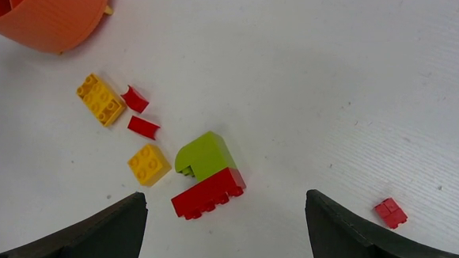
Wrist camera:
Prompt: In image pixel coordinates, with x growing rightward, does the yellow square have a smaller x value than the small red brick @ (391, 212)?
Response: yes

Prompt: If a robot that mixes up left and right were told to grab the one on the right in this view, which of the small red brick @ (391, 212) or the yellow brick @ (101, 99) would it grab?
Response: the yellow brick

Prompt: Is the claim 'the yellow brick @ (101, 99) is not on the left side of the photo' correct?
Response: no

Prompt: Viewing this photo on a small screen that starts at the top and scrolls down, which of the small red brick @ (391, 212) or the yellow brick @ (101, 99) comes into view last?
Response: the small red brick

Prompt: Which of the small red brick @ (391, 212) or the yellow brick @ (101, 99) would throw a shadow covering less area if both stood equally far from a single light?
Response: the small red brick

